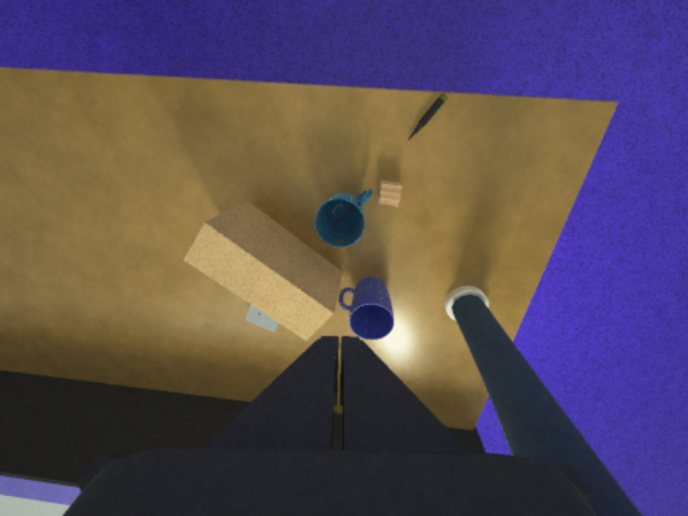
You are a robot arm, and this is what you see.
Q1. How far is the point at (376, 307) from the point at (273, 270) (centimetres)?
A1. 28cm.

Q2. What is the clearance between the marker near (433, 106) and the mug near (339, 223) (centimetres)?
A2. 11cm.

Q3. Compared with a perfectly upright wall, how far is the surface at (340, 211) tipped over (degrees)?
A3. 90 degrees.

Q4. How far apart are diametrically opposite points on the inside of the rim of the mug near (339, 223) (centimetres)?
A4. 9cm.

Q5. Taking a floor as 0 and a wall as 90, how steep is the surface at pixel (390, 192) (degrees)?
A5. 1 degree.

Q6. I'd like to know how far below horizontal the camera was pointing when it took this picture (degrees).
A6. 65 degrees.

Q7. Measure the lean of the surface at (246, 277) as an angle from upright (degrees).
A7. 90 degrees.

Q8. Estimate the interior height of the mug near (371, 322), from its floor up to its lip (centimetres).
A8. 11cm.

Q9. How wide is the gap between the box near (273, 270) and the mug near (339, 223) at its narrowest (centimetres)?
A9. 7cm.

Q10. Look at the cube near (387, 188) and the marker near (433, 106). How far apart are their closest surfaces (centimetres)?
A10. 7cm.

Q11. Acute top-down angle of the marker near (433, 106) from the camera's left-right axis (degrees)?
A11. 52 degrees.

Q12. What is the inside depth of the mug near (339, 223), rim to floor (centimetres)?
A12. 9cm.

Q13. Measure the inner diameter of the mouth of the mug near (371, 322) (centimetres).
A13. 9cm.

